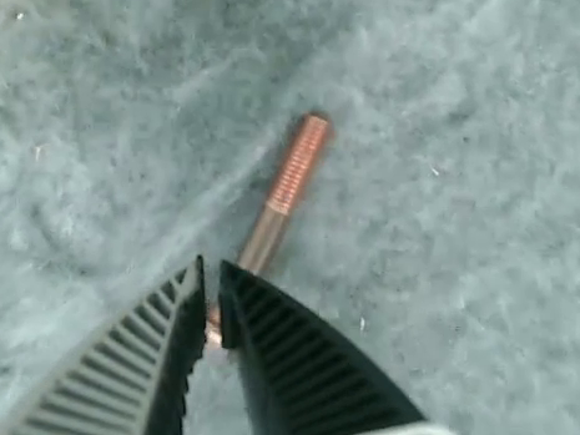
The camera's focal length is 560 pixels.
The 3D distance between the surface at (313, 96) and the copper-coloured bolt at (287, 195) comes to 3.0 cm.
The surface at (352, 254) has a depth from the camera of 17.1 cm.
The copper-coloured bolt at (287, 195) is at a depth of 16.8 cm.
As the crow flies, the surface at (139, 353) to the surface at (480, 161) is 11.5 cm.
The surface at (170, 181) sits 17.2 cm from the camera.
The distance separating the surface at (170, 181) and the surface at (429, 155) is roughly 7.8 cm.
